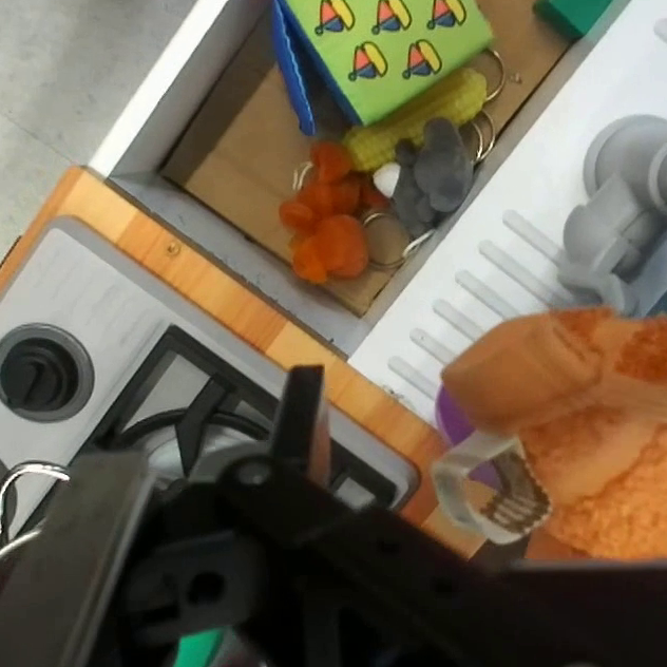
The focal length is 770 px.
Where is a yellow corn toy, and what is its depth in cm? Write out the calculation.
Position in the image: (419, 121)
Edges: (349, 157), (486, 82)
Span in pixels = sqrt((486 - 349)^2 + (157 - 82)^2) = 156 px
Physical span ≈ 8.2 cm
Depth = focal length * physical span / span in pixels = 770 * 8.2 / 156 = 40.5 cm
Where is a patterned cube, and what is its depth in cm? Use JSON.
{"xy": [391, 27], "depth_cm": 35.6}
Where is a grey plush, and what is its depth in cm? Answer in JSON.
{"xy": [436, 170], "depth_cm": 39.8}
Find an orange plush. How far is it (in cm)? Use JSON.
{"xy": [329, 220], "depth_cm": 41.1}
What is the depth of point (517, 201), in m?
0.354
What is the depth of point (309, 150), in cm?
42.5
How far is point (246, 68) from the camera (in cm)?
41.7
